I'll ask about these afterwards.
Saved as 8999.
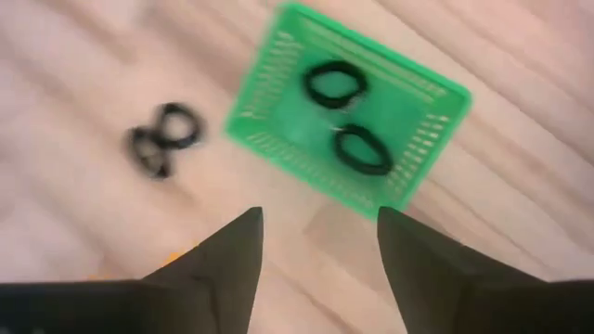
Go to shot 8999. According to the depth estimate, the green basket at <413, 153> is 25.0 centimetres from the camera.
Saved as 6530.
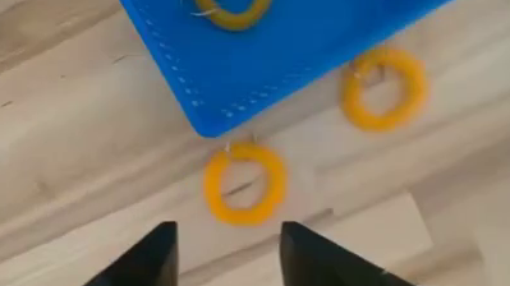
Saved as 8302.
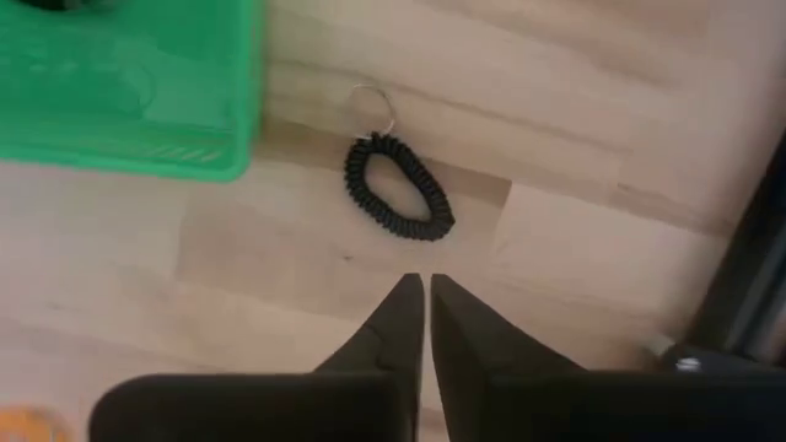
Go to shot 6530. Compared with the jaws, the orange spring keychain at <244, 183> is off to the right.
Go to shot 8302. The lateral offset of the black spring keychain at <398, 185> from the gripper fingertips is 0.7 centimetres left.
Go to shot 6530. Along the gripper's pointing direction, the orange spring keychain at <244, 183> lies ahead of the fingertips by 15.4 centimetres.
